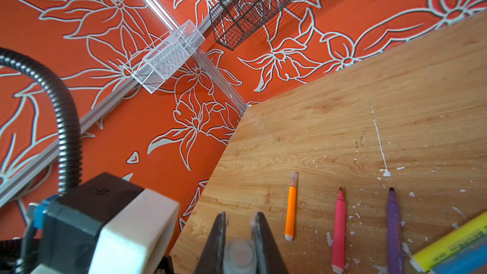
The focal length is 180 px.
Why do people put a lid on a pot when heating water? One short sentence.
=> It traps heat so the water boils faster.
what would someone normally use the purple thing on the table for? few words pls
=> drawing or coloring
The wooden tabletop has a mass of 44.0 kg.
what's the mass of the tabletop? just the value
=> 44.0 kg
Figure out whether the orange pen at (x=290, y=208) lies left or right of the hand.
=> Right
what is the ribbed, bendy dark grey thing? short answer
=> a flexible gooseneck tube
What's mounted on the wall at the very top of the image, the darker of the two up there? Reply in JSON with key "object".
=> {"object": "black wire basket"}
